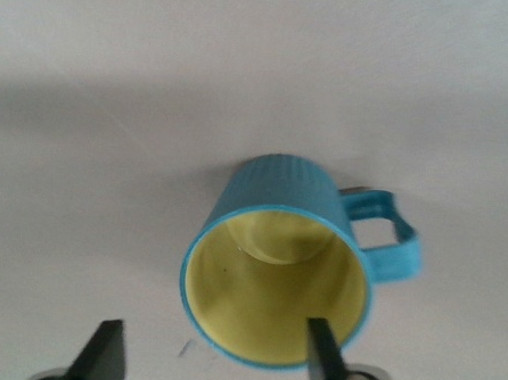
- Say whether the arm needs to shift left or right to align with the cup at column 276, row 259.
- Right.
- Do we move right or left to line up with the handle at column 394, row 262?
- Right.
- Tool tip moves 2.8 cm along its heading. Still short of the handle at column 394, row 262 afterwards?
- Yes.
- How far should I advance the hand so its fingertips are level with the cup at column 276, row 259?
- 112 mm.
